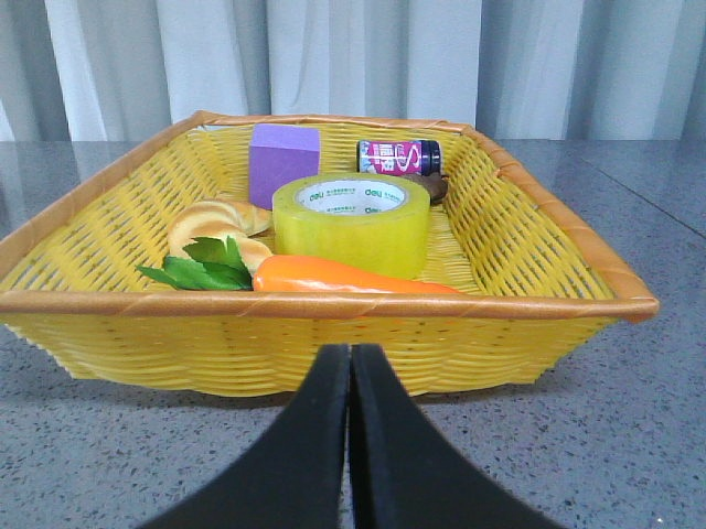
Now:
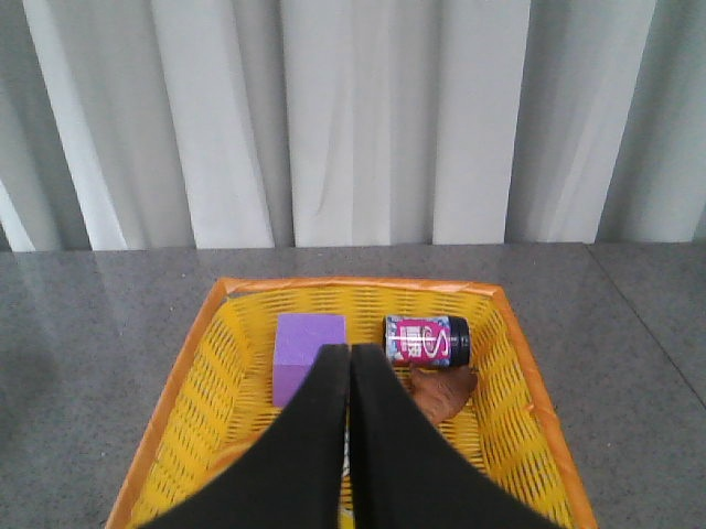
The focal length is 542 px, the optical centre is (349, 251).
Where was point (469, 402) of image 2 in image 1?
[440, 207]
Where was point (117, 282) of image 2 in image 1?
[95, 154]
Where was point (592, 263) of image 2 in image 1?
[559, 148]
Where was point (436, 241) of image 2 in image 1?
hidden
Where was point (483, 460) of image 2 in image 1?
[454, 235]
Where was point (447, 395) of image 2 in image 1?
[418, 184]
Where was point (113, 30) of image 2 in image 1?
out of view
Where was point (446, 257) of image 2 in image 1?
hidden
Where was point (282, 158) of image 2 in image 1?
[261, 46]
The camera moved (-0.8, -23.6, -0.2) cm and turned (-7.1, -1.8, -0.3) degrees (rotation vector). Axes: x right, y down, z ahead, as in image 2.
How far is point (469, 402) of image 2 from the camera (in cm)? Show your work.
Same point in image 1: (440, 207)
Lens distortion: small
Corrected for the turn = (440, 207) rotated by (7.1, 1.8, 0.3) degrees = (460, 138)
Disparity in y = 138 − 402 = -264 px
Pixels from centre = 138 − 251 = -113 px
Depth = (focal length × move down − pixels from centre × move ahead) ÷ disparity = (542 × (-23.6) − (-113) × (-0.2)) ÷ (-264) = (-12791.2 − 22.6) ÷ (-264) = -12813.8 ÷ (-264) = 48.5 cm
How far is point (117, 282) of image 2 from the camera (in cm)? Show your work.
Same point in image 1: (95, 154)
Lens distortion: small
Corrected for the turn = (95, 154) rotated by (7.1, 1.8, 0.3) degrees = (109, 83)
Disparity in y = 83 − 282 = -199 px
Pixels from centre = 83 − 251 = -168 px
Depth = (focal length × move down − pixels from centre × move ahead) ÷ disparity = (542 × (-23.6) − (-168) × (-0.2)) ÷ (-199) = (-12791.2 − 33.6) ÷ (-199) = -12824.8 ÷ (-199) = 64.4 cm
